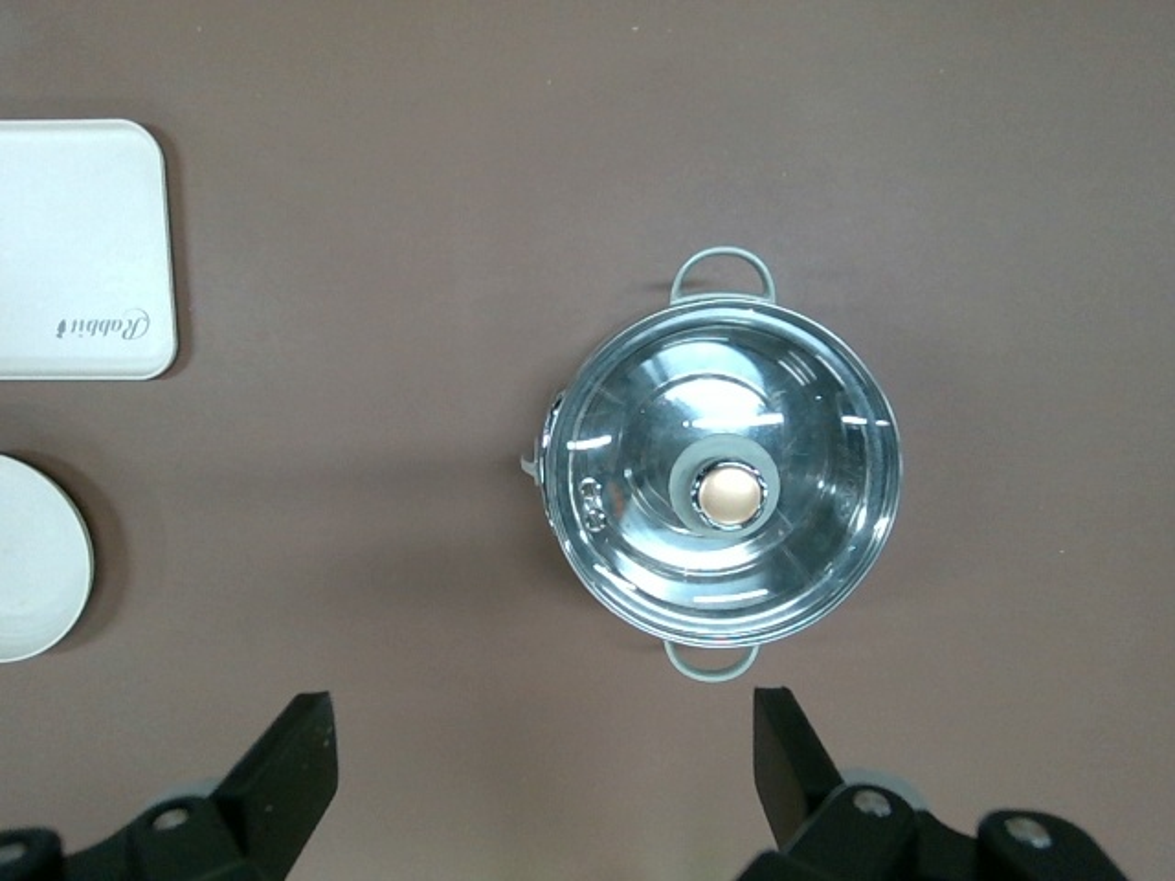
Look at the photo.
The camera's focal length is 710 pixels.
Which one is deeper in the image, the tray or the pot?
That's the tray.

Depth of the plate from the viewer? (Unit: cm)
It's roughly 64.8 centimetres from the lens.

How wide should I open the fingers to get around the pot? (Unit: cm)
Best guess: 24.2 centimetres.

